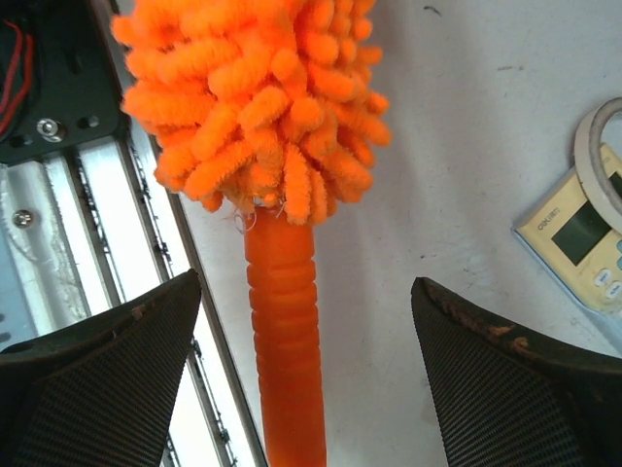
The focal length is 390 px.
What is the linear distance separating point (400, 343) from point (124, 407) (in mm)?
167

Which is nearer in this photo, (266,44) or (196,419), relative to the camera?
(266,44)

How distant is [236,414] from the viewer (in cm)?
21.4

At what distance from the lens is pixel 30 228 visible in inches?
8.14

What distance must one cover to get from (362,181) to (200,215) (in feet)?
0.421

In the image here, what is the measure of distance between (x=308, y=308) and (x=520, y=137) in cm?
19.3

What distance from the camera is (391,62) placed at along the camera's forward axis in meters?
0.233

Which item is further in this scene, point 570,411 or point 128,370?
point 128,370

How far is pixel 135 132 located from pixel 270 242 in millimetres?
144

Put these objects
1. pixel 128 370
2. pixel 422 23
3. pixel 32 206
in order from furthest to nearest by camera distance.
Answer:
1. pixel 422 23
2. pixel 32 206
3. pixel 128 370

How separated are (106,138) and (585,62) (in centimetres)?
29.6

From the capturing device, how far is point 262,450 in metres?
0.217

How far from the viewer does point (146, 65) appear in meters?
0.102

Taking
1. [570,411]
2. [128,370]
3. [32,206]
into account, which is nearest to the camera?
[570,411]

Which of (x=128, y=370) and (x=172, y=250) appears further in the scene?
(x=172, y=250)

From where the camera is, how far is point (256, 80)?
95 mm

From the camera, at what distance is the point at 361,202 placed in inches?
8.95

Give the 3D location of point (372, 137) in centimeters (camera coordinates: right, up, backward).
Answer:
(1.9, 3.1, -11.9)

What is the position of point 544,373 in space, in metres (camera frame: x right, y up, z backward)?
(0.042, -0.024, -0.068)

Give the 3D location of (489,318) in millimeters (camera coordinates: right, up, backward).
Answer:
(45, -20, -97)

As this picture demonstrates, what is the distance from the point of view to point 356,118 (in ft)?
0.374

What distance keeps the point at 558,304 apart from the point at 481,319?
0.590 feet

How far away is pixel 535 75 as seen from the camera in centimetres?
24.2
